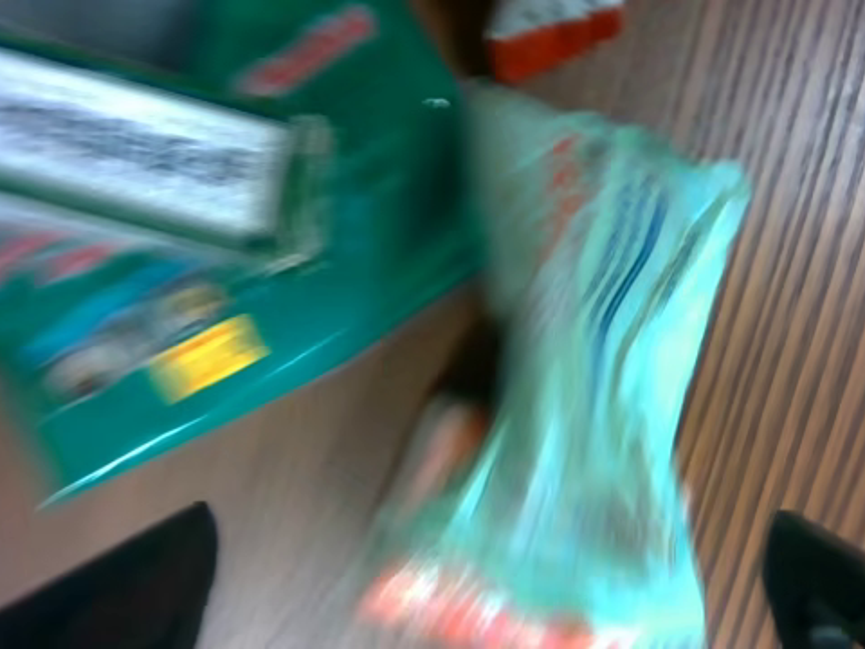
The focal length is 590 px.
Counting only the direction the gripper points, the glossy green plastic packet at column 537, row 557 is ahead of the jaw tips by 1.2 in.
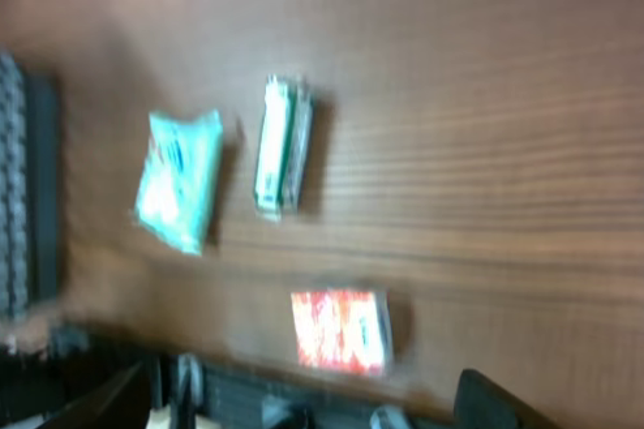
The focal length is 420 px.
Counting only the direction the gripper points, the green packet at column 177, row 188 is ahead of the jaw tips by 11.7 in.
